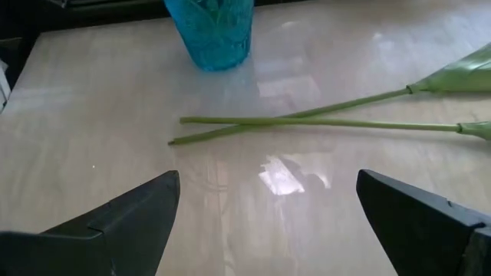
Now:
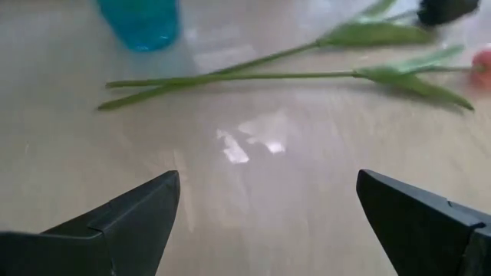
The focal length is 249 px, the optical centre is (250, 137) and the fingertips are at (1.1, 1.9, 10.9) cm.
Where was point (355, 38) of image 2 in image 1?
[458, 86]
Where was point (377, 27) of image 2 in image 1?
[487, 74]
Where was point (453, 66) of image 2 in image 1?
out of view
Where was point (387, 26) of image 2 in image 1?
out of view
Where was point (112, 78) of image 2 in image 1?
[185, 112]
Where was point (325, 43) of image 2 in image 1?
[419, 90]
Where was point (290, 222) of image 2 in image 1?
out of view
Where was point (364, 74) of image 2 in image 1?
[474, 131]
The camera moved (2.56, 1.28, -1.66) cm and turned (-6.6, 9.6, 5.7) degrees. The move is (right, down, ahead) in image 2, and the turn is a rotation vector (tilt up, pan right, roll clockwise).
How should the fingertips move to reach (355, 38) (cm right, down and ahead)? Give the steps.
Match in image 1: (458, 86)
Lens distortion: small
With the camera's turn undone = (458, 86) rotated by (6.6, -9.6, -5.7) degrees = (394, 46)
Parallax in x = 394 - 355 = 39 px
Pixels from centre = 394 - 250 = 144 px
Depth = (focal length * move right - pixels from centre * move ahead) / parallax = (249 * 2.56 - 144 * (-1.66)) / 39 = (637.44 - (-239.04)) / 39 = 876.48 / 39 = 22.5 cm
Right of the camera = (x - centre x) * depth / focal length = (355 - 250) * 22.5 / 249 = 9.5 cm
Down from the camera = (y - centre y) * depth / focal length = (38 - 137) * 22.5 / 249 = -8.9 cm
Offset = (right, down, depth) - fingertips = (9.5, -8.9, 22.5) - (1.1, 1.9, 10.9) = (8.4, -10.8, 11.6) cm
Between the fingers? no
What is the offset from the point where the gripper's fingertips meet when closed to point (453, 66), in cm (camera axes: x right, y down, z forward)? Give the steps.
Match in image 1: out of view, so can't triangulate
Depth by eye ~ 22.5 cm
Right of the camera ~ 18.6 cm
Down from the camera ~ -6.5 cm
Offset = (right, down, depth) - fingertips = (18.6, -6.5, 22.5) - (1.1, 1.9, 10.9) = (17.5, -8.4, 11.6) cm
Between the fingers? no
